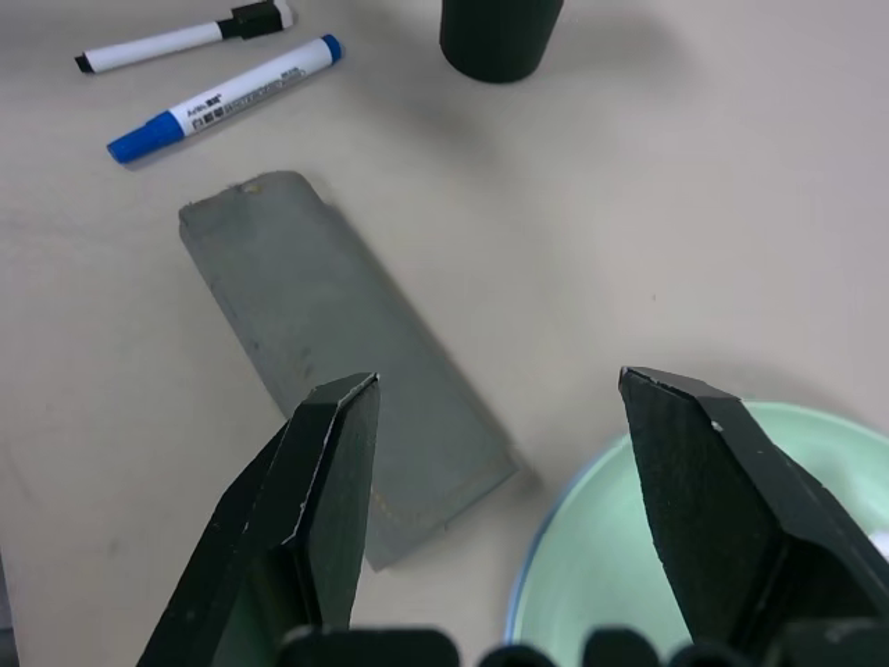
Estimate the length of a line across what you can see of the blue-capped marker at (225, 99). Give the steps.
Real span ≈ 12.1 cm
Edge pixels: (112, 154), (340, 45)
Span in pixels = √((340 - 112)² + (154 - 45)²) = 253 px
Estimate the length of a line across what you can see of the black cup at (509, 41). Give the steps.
Real span ≈ 5.3 cm
Edge pixels: (441, 41), (547, 41)
Span in pixels = 547 - 441 = 106 px
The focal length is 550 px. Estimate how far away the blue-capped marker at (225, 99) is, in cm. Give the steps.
Distance from the camera = focal length · real span / span in pixels = 550 · 12.1 / 253 = 26.3 cm
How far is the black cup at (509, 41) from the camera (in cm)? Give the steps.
Distance from the camera = focal length · real span / span in pixels = 550 · 5.3 / 106 = 27.5 cm
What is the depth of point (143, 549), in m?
0.178
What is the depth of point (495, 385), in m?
0.213
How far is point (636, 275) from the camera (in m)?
0.243
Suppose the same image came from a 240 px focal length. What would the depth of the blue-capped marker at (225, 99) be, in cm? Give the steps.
Distance from the camera = focal length · real span / span in pixels = 240 · 12.1 / 253 = 11.5 cm
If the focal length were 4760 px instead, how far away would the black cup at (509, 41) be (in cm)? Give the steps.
Distance from the camera = focal length · real span / span in pixels = 4760 · 5.3 / 106 = 238.0 cm
